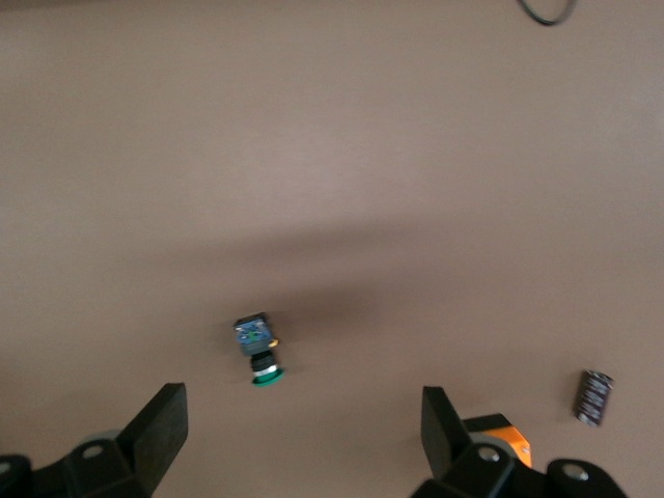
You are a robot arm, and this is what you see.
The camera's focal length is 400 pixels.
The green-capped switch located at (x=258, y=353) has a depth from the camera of 18 inches.
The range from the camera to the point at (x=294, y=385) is 19 inches.
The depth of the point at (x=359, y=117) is 18 inches.
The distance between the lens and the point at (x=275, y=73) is 17 inches.
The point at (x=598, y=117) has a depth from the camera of 18 inches.
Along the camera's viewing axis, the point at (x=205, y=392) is 19 inches out.
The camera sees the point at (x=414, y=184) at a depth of 18 inches.
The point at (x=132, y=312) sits 18 inches from the camera.
